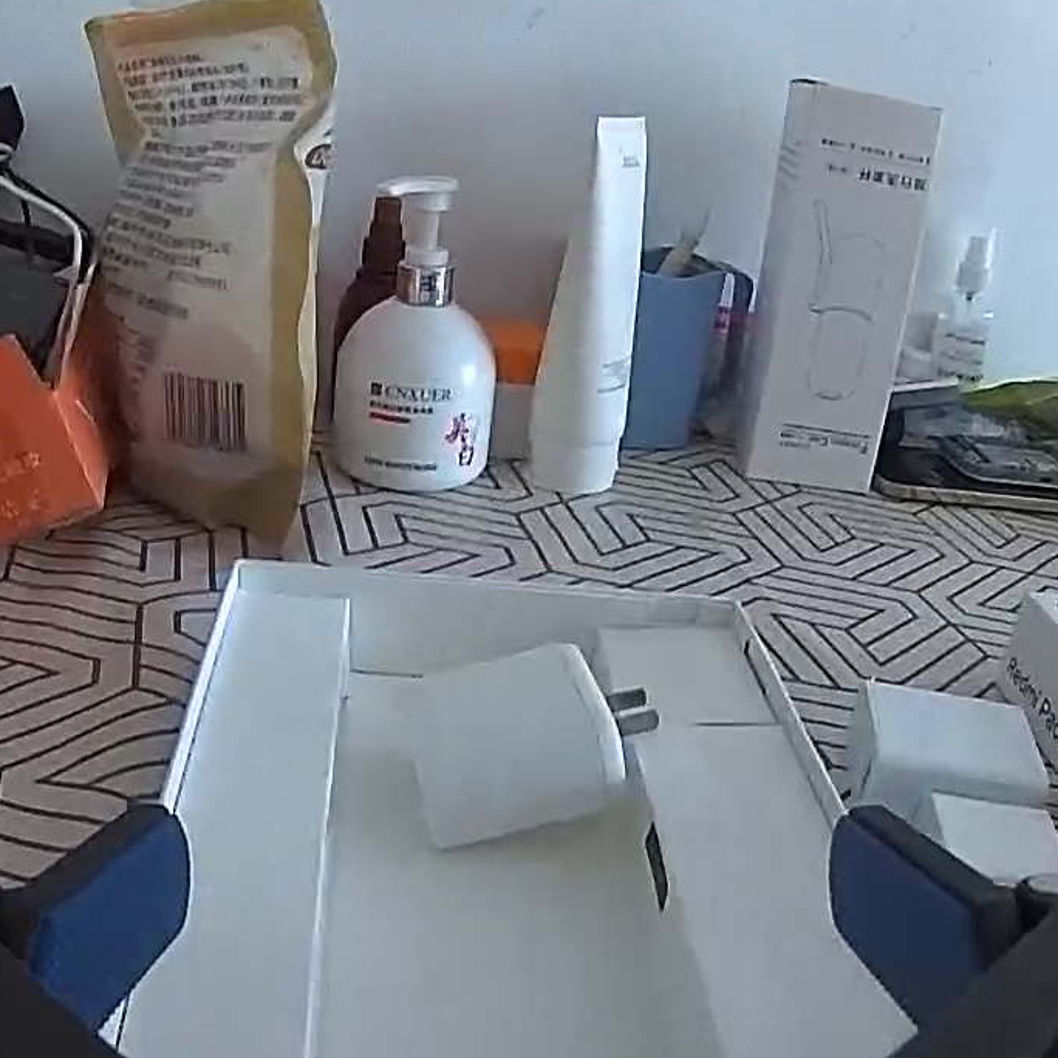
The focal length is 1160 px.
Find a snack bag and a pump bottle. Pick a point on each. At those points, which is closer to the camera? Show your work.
Snack bag: at (215, 263), depth ≈ 42.8 cm
Pump bottle: at (416, 372), depth ≈ 52.4 cm
Compare the depths: 42.8 < 52.4
Answer: snack bag
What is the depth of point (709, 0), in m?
0.602
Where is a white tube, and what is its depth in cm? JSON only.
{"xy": [590, 325], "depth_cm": 53.2}
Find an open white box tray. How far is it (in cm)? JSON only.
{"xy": [254, 712], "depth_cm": 31.3}
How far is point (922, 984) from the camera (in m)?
0.116
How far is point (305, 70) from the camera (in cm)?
39.3
